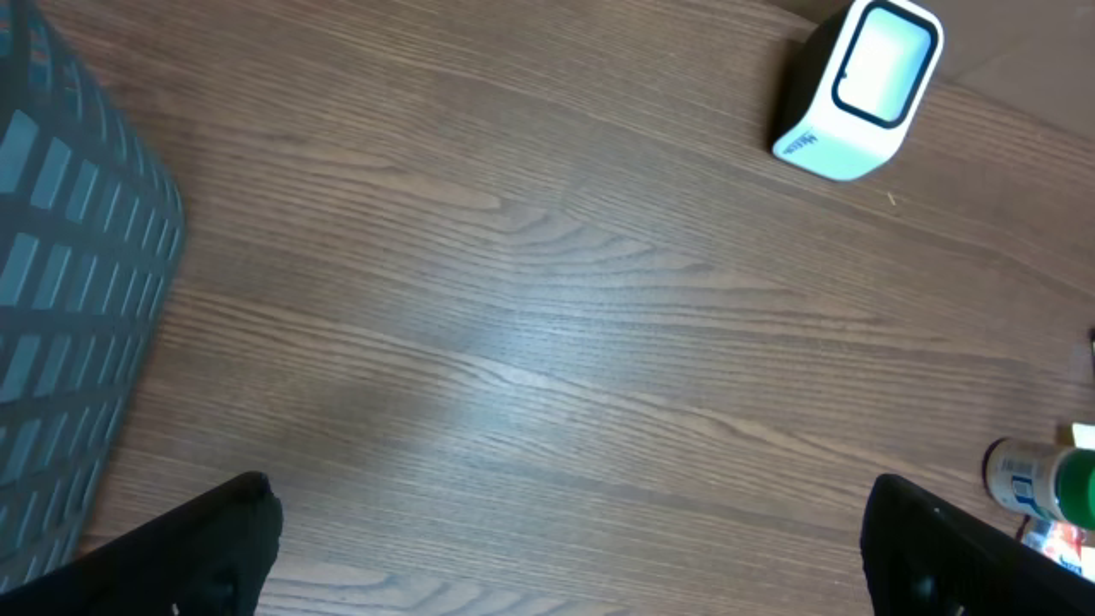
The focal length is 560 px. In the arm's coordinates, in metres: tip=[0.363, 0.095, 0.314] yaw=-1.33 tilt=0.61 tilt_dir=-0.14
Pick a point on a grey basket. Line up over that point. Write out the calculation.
Grey basket: pixel (89, 190)
Spot straight below the gripper: (436, 399)
Offset right in the image ~ -0.152 m
Offset up in the image ~ 0.093 m
Image right, in the arm's axes = (cos(yaw), sin(yaw)) = (cos(-1.33), sin(-1.33)) = (0.238, -0.971)
Image up, in the arm's axes = (-sin(yaw), cos(yaw)) = (0.971, 0.238)
Move = offset right * image right + offset up * image up = -0.152 * (0.238, -0.971) + 0.093 * (0.971, 0.238) = (0.054, 0.170) m
Target = tip + move = (0.363, 0.095) + (0.054, 0.170) = (0.417, 0.265) m
Length of the move = sqrt(0.054**2 + 0.170**2) = 0.178 m
Lined up to begin with (within 0.02 m)? 0.178 >= 0.02, so no
